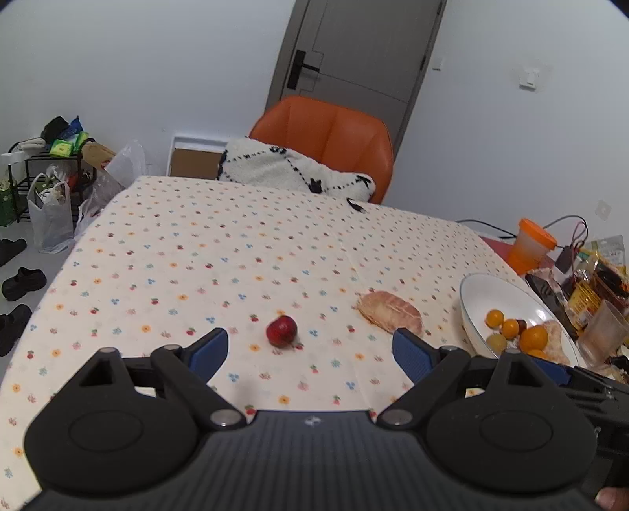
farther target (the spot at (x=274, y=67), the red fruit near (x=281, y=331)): the spot at (x=274, y=67)
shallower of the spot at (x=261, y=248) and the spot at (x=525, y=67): the spot at (x=261, y=248)
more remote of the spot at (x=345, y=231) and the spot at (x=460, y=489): the spot at (x=345, y=231)
